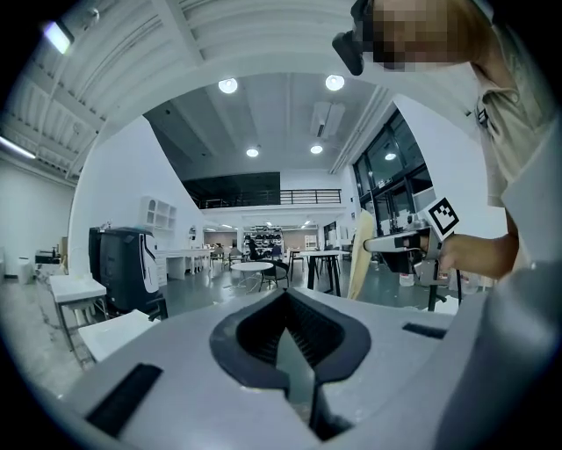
> Compute the depth of the spot at pixel [194, 283] in camera coordinates. In m, please.
Around 2.64 metres.
> Which of the spot at pixel [393, 153] or the spot at pixel [346, 190] is the shorter distance from the camera?
The spot at pixel [393, 153].
> Any idea how far the spot at pixel [232, 198] is from the spot at pixel [393, 153], in m?
approx 7.92 metres
> Depth to the spot at pixel [340, 286], please. In m, please.
Its depth is about 2.52 metres.
> How far is the spot at pixel [232, 198] from me, looking through this camera, in m?
The depth is 7.57 metres.
> What depth would a depth sensor at the camera report for the spot at pixel [386, 127], in m?
That's 3.11 metres.
> is the camera less than 2 metres away from the spot at pixel [255, 125]
Return a boolean.
false
